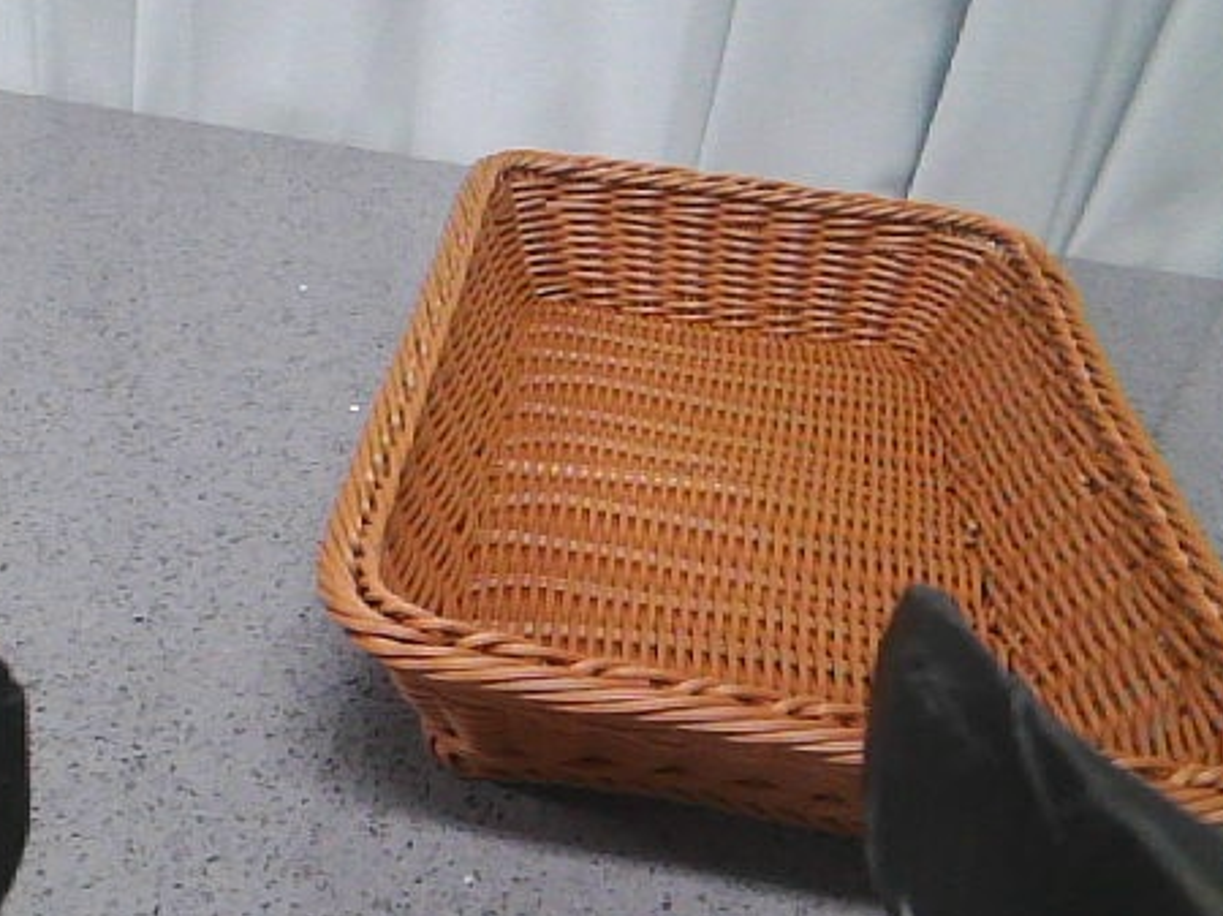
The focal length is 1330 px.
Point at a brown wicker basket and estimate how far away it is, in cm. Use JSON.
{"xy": [694, 414], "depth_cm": 52.4}
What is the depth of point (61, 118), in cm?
73.2
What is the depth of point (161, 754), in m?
0.357
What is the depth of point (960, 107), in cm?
69.7
